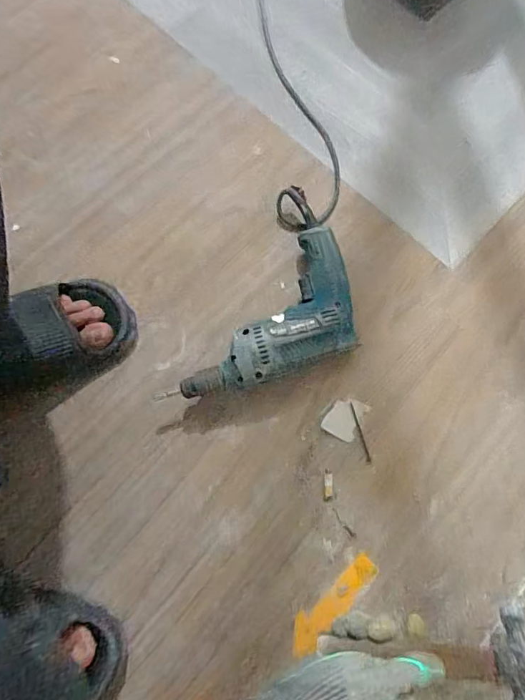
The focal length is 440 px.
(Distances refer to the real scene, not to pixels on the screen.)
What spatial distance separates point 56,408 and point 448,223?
1.813ft

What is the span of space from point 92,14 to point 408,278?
66.7 centimetres

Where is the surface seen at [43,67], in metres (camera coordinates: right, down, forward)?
(-0.331, -0.442, 0.739)

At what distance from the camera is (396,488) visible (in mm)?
519

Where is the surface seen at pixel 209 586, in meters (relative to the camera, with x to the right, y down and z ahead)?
(-0.052, 0.262, 0.537)

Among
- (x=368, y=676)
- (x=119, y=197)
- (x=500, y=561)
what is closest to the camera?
(x=368, y=676)

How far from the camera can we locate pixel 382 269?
22.34 inches

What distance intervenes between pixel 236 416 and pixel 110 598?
231 mm

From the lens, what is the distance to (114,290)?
0.614 metres

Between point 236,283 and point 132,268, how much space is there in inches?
5.46

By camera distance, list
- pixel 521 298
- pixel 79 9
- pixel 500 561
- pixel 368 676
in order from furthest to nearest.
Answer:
pixel 79 9
pixel 521 298
pixel 500 561
pixel 368 676

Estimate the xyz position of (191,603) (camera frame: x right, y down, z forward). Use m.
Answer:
(-0.071, 0.277, 0.536)

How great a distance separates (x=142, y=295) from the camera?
0.620m

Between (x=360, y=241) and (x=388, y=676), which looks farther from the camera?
(x=360, y=241)

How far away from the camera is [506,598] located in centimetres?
47.4

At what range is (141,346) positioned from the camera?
60.5 centimetres

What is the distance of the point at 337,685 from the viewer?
1.276 ft

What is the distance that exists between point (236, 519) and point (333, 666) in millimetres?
187

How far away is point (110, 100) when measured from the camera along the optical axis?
0.693 m

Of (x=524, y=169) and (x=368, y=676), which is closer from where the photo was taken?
(x=368, y=676)

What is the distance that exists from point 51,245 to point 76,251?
35 mm

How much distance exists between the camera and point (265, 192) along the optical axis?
0.619 metres
